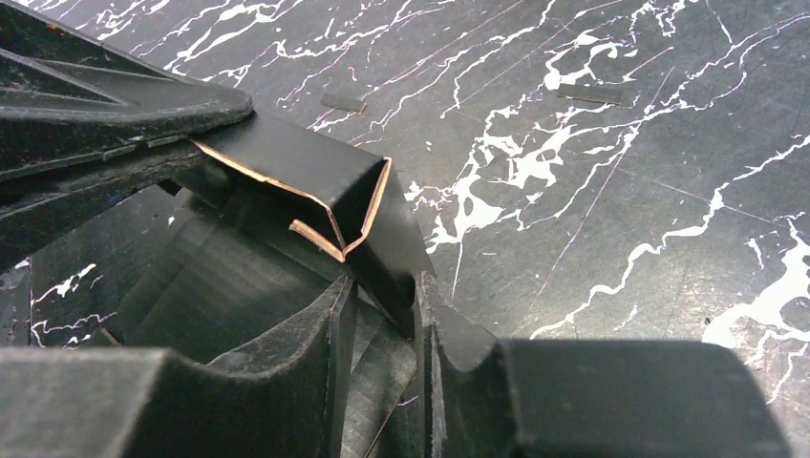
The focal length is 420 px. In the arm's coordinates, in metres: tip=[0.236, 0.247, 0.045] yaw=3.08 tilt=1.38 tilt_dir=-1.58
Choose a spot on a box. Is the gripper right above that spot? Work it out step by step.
Box: pixel (315, 167)
Going straight down, the gripper lands at: (383, 282)
Gap right in the picture ~ -0.005 m
Gap up in the picture ~ 0.018 m
Picture right, in the arm's axes = (cos(yaw), sin(yaw)) = (cos(3.08), sin(3.08)) = (-0.998, 0.062)
Picture up, in the arm's axes = (-sin(yaw), cos(yaw)) = (-0.062, -0.998)
Move = gap right * picture right + gap up * picture up = -0.005 * (-0.998, 0.062) + 0.018 * (-0.062, -0.998) = (0.004, -0.018) m
Target = tip + move = (0.236, 0.247) + (0.004, -0.018) = (0.240, 0.229) m
Length of the move = sqrt(0.004**2 + (-0.018)**2) = 0.018 m
Lined up (within 0.02 m)? 0.018 < 0.02, so yes
